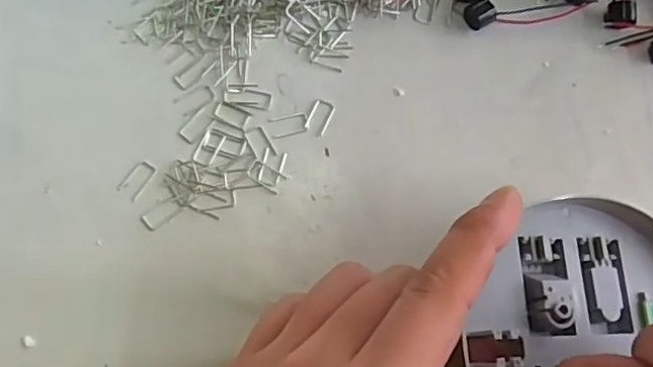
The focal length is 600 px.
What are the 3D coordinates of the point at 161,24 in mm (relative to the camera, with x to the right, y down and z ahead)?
(-73, -70, 264)

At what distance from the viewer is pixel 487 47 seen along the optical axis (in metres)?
0.266

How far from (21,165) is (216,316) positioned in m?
0.102

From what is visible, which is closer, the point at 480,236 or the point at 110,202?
the point at 480,236

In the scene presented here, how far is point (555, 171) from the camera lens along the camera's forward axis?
0.251 metres

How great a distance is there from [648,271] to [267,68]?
0.172 meters

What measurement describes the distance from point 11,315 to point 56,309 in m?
0.016

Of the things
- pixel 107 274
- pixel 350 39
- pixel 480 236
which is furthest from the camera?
pixel 350 39

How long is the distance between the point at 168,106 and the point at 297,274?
0.296 feet

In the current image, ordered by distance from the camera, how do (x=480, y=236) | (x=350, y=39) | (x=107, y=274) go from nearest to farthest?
1. (x=480, y=236)
2. (x=107, y=274)
3. (x=350, y=39)

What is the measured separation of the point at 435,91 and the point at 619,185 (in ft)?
0.281

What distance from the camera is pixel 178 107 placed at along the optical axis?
0.840 feet

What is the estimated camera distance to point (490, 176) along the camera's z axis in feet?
0.820

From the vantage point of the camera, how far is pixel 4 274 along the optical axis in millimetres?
235

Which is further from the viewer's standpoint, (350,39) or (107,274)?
(350,39)

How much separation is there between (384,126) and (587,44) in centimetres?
10.0

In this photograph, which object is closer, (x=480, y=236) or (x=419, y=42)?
(x=480, y=236)

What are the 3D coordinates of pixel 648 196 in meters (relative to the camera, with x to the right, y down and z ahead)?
(0.133, 0.005, 0.247)

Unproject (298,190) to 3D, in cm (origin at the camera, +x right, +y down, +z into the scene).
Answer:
(-1.2, 0.3, 24.6)

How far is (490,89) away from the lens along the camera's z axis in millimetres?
261

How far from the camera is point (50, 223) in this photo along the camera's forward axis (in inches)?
9.48

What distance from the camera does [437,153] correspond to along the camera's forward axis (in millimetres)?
251

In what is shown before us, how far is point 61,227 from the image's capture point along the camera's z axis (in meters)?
0.240
